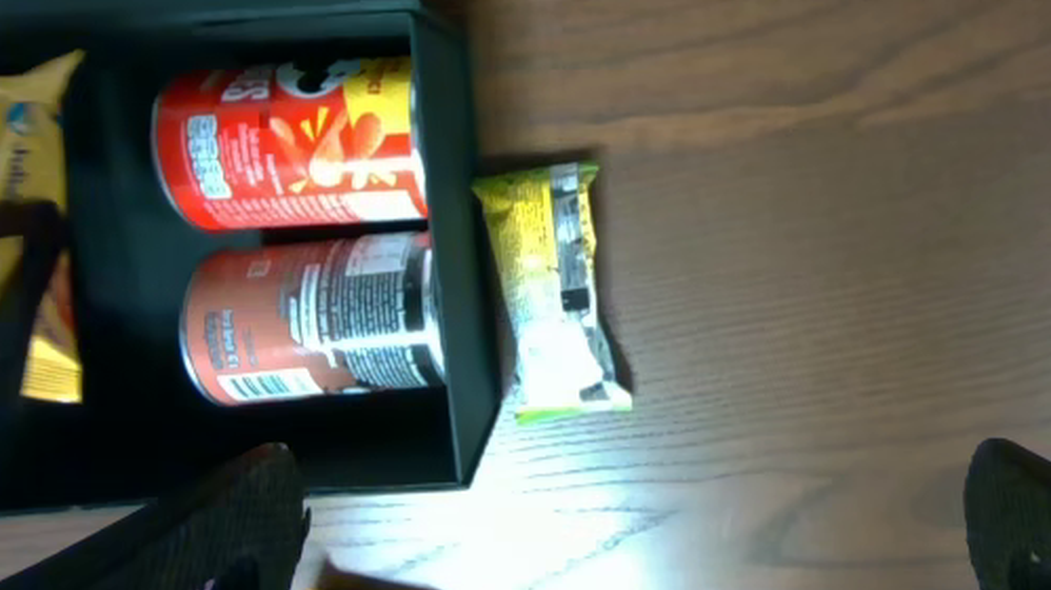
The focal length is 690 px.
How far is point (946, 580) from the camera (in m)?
0.364
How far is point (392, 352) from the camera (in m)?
0.266
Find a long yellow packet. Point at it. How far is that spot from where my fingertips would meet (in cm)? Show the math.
Where the fingertips would meet: at (622, 494), depth ≈ 9.5 cm
Long yellow packet: at (533, 201), depth ≈ 30.6 cm
Forward = object depth - fingertip depth = 30.6 - 9.5 = 21.1 cm
Right of the fingertips ≈ -4.0 cm
Down from the fingertips ≈ -5.4 cm
Distance = √(forward² + right² + down²) = √(21.1² + (-4.0)² + (-5.4)²) = 22.1 cm
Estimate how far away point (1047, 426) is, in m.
0.349
